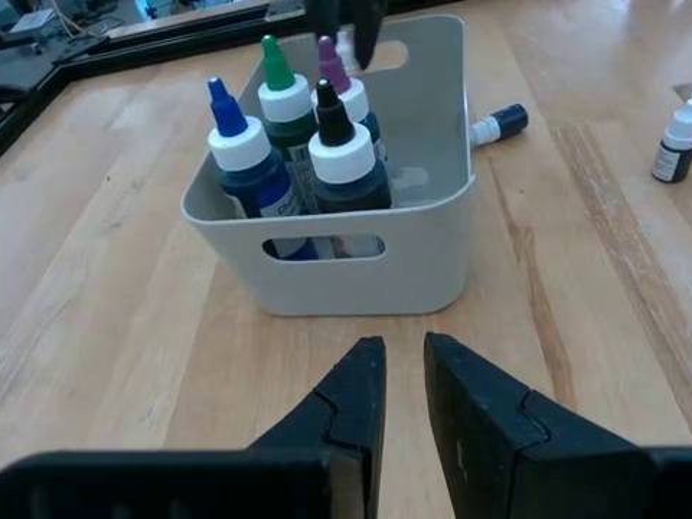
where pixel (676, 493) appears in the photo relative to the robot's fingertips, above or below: below
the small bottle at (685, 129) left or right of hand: right
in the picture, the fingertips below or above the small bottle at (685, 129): below
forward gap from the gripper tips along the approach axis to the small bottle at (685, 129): 0.168 m
